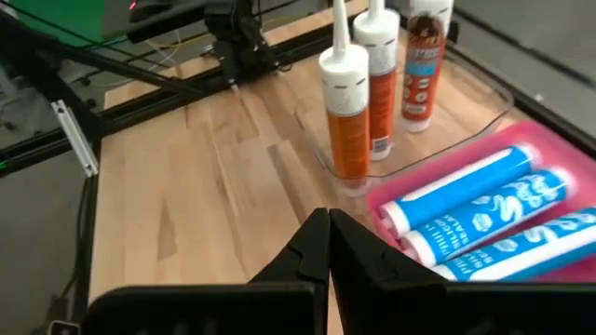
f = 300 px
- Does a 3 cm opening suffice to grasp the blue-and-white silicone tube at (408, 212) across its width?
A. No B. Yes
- A
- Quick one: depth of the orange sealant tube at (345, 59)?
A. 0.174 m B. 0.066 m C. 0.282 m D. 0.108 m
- C
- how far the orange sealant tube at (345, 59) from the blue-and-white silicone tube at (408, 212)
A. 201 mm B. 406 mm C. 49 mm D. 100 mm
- A
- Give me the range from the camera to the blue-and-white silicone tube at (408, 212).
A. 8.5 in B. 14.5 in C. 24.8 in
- B
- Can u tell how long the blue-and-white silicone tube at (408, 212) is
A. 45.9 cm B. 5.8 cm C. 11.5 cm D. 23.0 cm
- D
